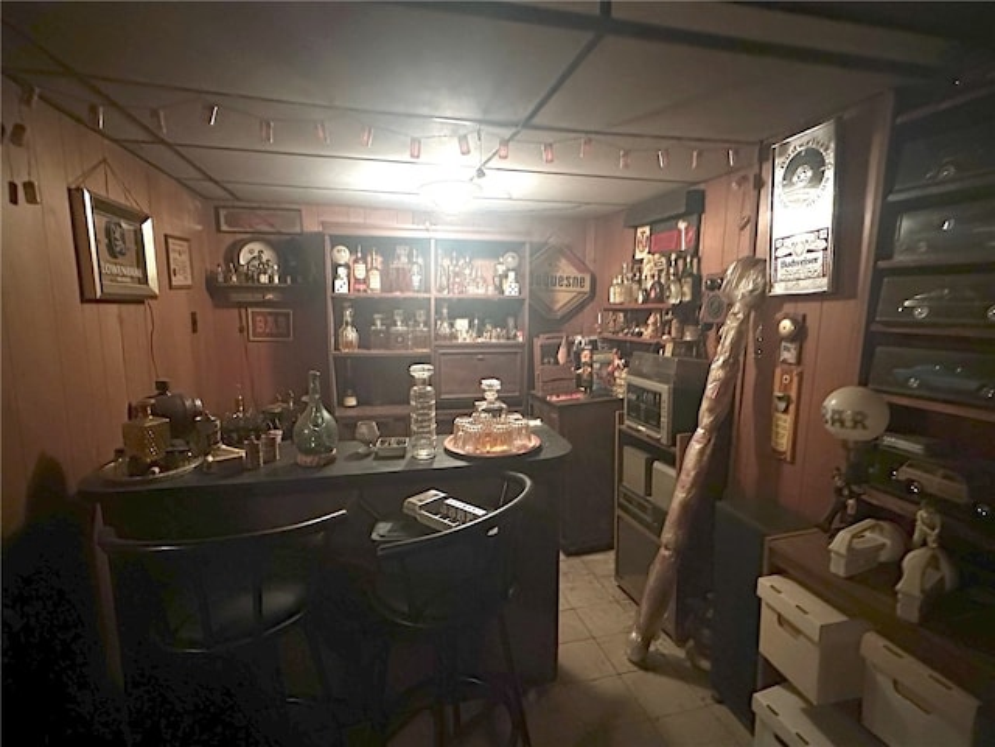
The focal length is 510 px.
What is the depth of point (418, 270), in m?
3.574
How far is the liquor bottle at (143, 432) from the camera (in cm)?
165.1
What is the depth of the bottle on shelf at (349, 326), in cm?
348.4
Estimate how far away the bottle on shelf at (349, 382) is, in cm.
360.4
